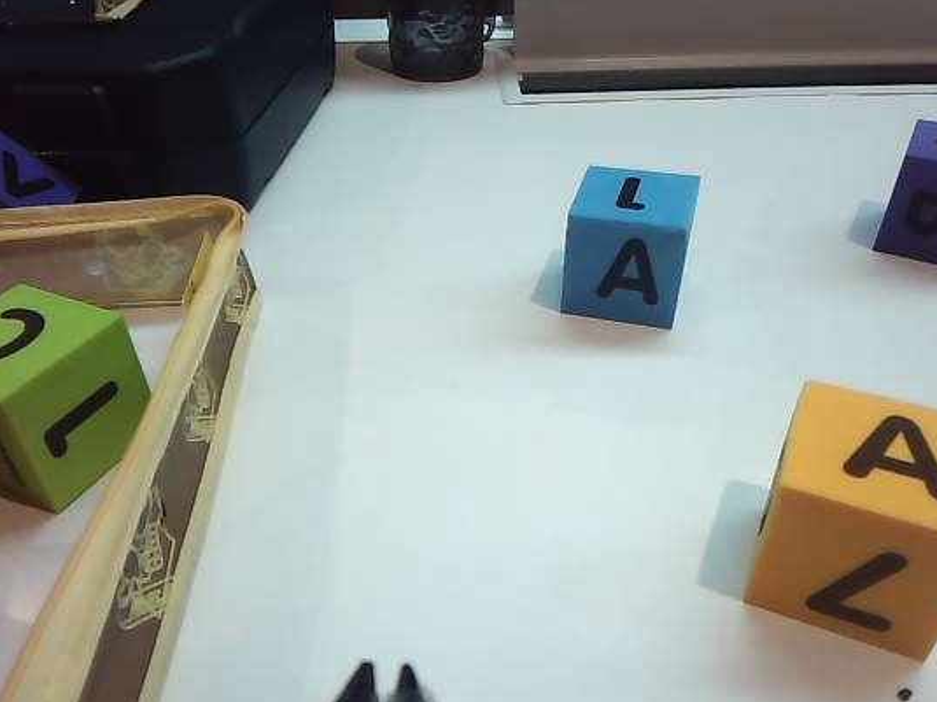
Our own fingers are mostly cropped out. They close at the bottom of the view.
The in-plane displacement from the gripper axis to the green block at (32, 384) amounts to 125 millimetres left and 43 millimetres down.
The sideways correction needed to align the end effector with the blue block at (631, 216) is 77 millimetres right.
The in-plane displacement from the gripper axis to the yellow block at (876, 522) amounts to 114 millimetres right and 52 millimetres down.
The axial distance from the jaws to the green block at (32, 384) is 149 millimetres.
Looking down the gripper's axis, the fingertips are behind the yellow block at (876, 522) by 96 millimetres.
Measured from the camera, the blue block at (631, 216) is 330 millimetres away.
